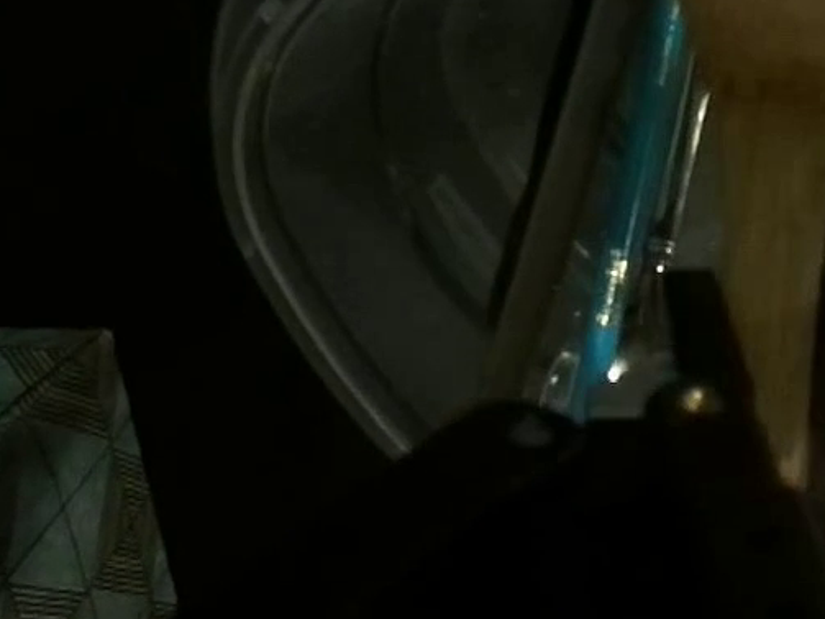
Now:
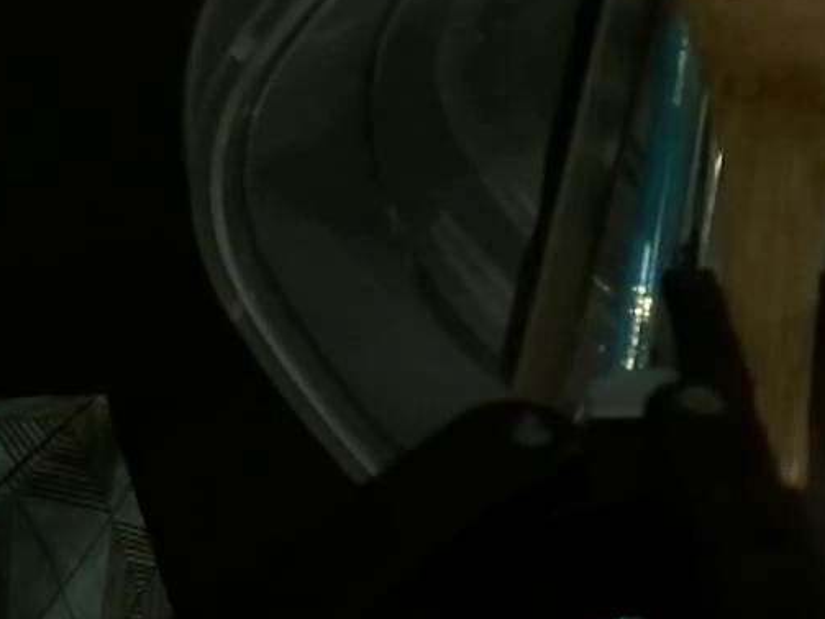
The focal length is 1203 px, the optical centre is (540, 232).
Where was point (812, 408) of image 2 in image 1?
on the gripper
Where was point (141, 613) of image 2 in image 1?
[135, 536]
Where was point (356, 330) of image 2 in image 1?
[355, 277]
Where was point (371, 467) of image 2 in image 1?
[366, 405]
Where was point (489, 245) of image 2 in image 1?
[480, 208]
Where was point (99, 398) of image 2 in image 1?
[105, 332]
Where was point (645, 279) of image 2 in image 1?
[622, 248]
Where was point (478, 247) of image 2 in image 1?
[469, 209]
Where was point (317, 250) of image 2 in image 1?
[323, 201]
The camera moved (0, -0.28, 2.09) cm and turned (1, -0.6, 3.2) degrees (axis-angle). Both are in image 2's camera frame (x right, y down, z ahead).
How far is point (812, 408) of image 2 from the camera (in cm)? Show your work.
In image 1: it moves with the camera, so can't triangulate
Estimated depth ≈ 16.7 cm
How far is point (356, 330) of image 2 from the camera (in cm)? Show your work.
In image 1: (355, 277)
Lens distortion: small
Without the rotation = (355, 277) rotated by (-1, 0.6, -3.2) degrees = (371, 308)
Disparity in y = 308 - 330 = -22 px
Pixels from centre = 308 - 232 = 76 px
Depth = (focal length * move down - pixels from centre * move ahead) / disparity = (1203 * (-0.28) - 76 * 2.09) / (-22) = (-336.84 - 158.84) / (-22) = -495.68 / (-22) = 22.5 cm
